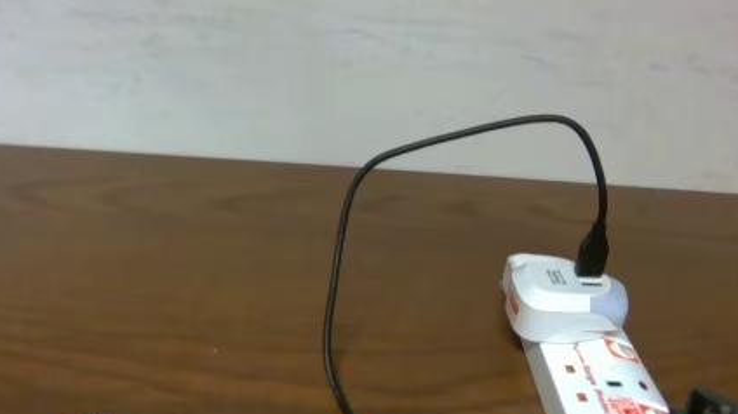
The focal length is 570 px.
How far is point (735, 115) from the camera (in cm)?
58.6
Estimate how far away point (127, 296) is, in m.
0.393
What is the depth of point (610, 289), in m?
0.334
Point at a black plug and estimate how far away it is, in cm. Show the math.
Location: (592, 258)
Endpoints: (587, 278), (600, 224)
Size in the image = √((600 − 587)² + (278 − 224)²) = 56 px
True size ≈ 3.4 cm
Depth = focal length × true size / size in the image = 570 × 3.4 / 56 = 34.6 cm
